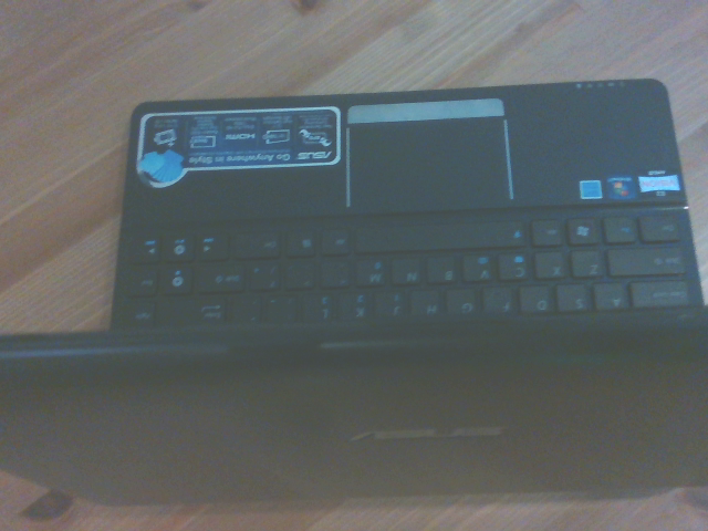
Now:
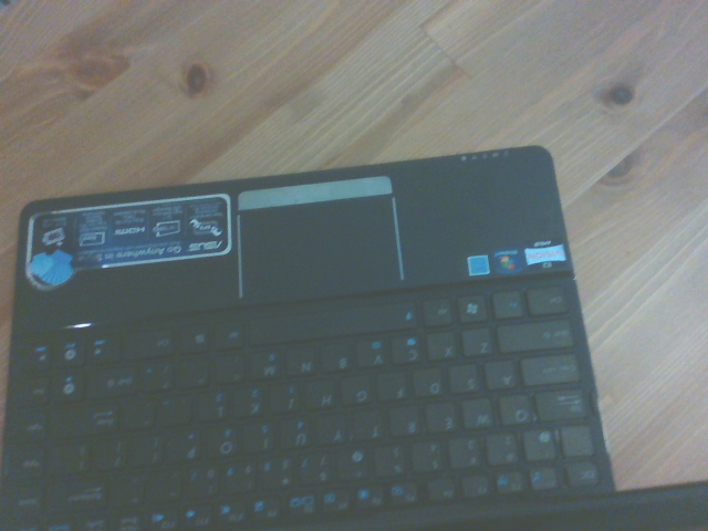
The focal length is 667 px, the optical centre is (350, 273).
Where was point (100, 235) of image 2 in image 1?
[210, 138]
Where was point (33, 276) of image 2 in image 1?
[144, 173]
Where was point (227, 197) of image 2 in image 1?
[337, 110]
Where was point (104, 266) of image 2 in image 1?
[214, 168]
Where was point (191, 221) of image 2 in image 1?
[301, 131]
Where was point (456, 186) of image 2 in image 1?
[570, 111]
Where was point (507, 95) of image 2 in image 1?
[621, 29]
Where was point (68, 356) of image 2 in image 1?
[177, 251]
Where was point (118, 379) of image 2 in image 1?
[226, 276]
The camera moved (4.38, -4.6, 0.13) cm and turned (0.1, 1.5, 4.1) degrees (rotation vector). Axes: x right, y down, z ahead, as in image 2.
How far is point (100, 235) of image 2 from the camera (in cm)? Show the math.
In image 1: (210, 138)
Lens distortion: small
Corrected for the turn = (210, 138) rotated by (-0.1, -1.5, -4.1) degrees = (182, 149)
Disparity in y = 149 - 235 = -86 px
Pixels from centre = 149 - 273 = -124 px
Depth = (focal length * move down - pixels from centre * move ahead) / disparity = (667 * (-4.6) - (-124) * 0.13) / (-86) = (-3068.2 - (-16.12)) / (-86) = -3052.08 / (-86) = 35.5 cm
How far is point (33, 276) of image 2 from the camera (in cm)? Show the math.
In image 1: (144, 173)
Lens distortion: small
Corrected for the turn = (144, 173) rotated by (-0.1, -1.5, -4.1) degrees = (118, 189)
Disparity in y = 189 - 276 = -87 px
Pixels from centre = 189 - 273 = -84 px
Depth = (focal length * move down - pixels from centre * move ahead) / disparity = (667 * (-4.6) - (-84) * 0.13) / (-87) = (-3068.2 - (-10.92)) / (-87) = -3057.28 / (-87) = 35.1 cm
